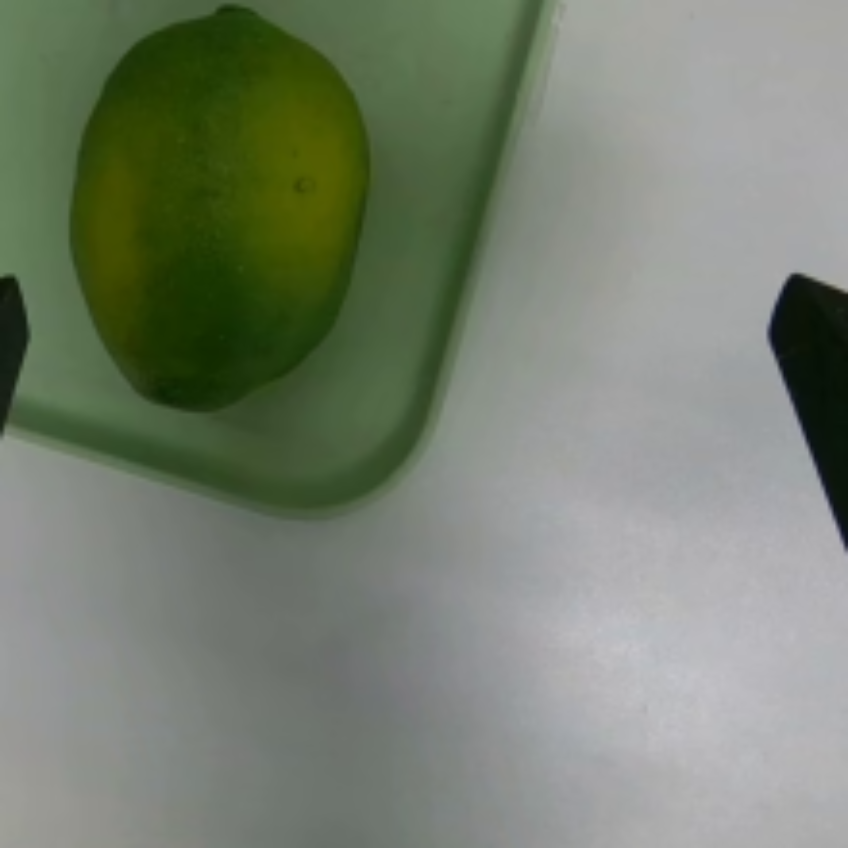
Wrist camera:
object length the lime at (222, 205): 82 millimeters.
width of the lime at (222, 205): 58 millimeters.
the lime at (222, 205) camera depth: 185 millimeters.
